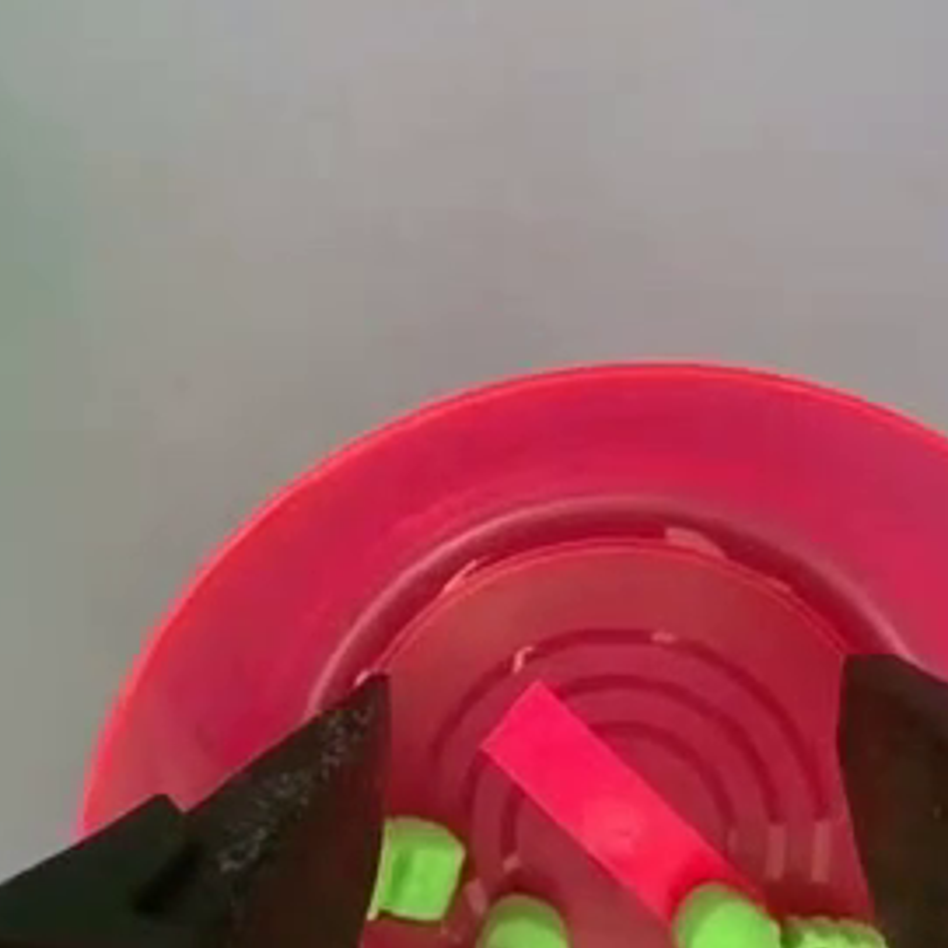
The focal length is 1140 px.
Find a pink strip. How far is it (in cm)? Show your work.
Location: (589, 795)
Endpoints: (508, 713), (690, 887)
Apparent span = √((690 - 508)² + (887 - 713)²) = 252 px
Physical span ≈ 3.4 cm
Distance = focal length · physical span / apparent span = 1140 · 3.4 / 252 = 15.4 cm
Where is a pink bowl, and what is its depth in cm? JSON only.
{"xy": [652, 536], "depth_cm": 15.1}
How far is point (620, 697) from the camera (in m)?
0.153
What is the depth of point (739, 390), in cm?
11.1
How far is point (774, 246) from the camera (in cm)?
15.8
